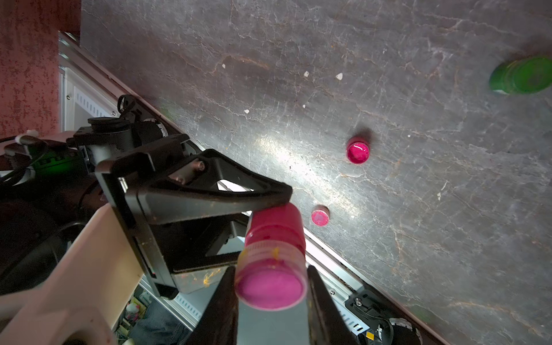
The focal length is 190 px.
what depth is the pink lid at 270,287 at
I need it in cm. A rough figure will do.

8 cm, roughly.

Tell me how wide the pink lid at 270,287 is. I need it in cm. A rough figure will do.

About 3 cm across.

